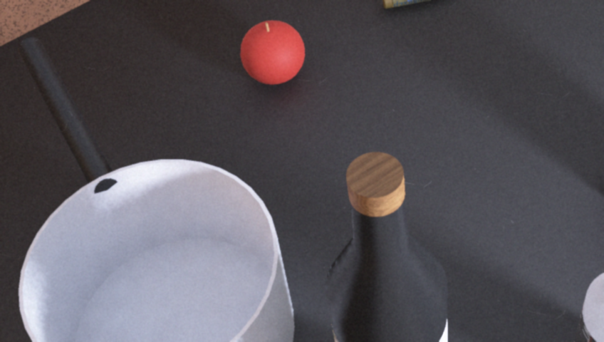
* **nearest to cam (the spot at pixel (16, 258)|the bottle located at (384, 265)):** the bottle located at (384, 265)
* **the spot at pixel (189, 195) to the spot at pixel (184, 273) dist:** 7.8 centimeters
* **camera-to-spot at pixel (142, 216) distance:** 77.6 centimeters
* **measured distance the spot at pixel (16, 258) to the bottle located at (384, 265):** 45.8 centimeters
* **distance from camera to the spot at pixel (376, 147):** 85.6 centimeters
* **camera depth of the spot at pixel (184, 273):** 79.0 centimeters
